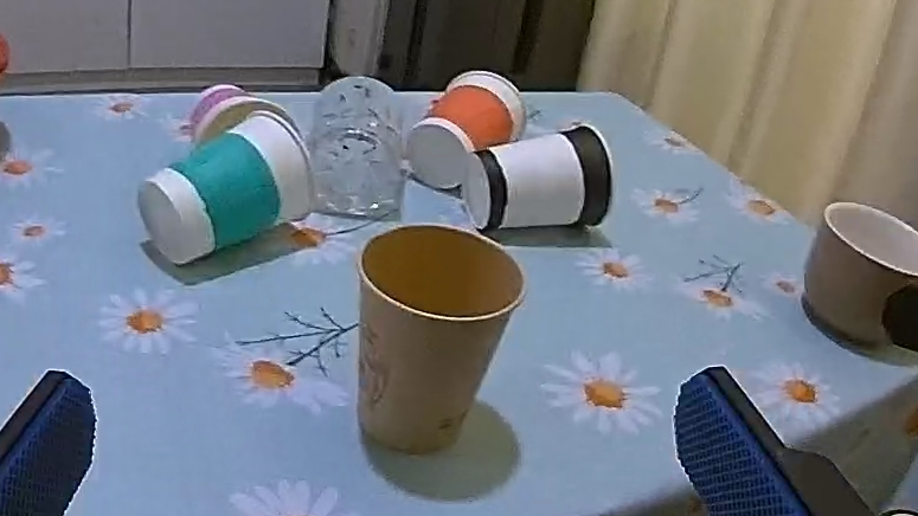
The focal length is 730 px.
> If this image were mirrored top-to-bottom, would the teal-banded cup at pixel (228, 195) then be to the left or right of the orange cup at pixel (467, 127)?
left
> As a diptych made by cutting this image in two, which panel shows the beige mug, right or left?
right
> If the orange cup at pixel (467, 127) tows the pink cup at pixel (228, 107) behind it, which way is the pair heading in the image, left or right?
right
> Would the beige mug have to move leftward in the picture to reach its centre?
yes
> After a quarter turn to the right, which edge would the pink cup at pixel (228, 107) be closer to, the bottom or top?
top
